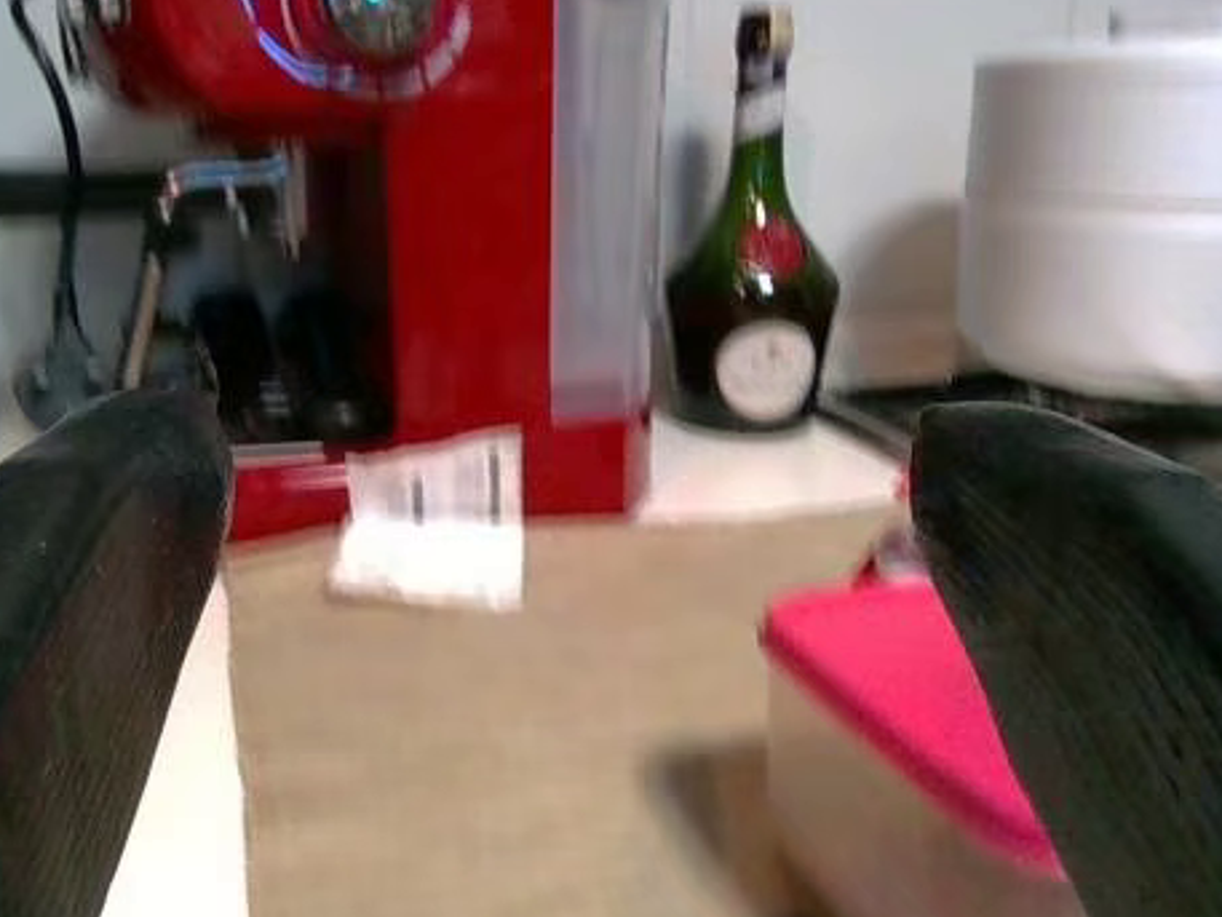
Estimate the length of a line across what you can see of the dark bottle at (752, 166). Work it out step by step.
Physical size: about 23.6 cm
Endpoints: (752, 9), (752, 429)
Apparent size = 429 - 9 = 420 px
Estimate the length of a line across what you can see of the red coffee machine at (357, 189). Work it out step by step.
Physical size: about 21.2 cm
Endpoints: (166, 180), (655, 205)
Apparent size = sqrt((655 - 166)^2 + (205 - 180)^2) = 490 px
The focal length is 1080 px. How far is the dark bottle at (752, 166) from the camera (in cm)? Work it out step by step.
Distance from the camera = focal length * physical size / apparent size = 1080 * 23.6 / 420 = 60.7 cm
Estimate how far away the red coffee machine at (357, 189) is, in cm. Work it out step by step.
Distance from the camera = focal length * physical size / apparent size = 1080 * 21.2 / 490 = 46.7 cm
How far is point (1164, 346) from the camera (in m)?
0.513
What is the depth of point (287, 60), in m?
0.420
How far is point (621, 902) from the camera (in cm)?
24.6
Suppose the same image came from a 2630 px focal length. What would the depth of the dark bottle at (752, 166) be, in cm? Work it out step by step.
Distance from the camera = focal length * physical size / apparent size = 2630 * 23.6 / 420 = 147.8 cm
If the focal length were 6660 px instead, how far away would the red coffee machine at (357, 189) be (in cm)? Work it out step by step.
Distance from the camera = focal length * physical size / apparent size = 6660 * 21.2 / 490 = 288.1 cm
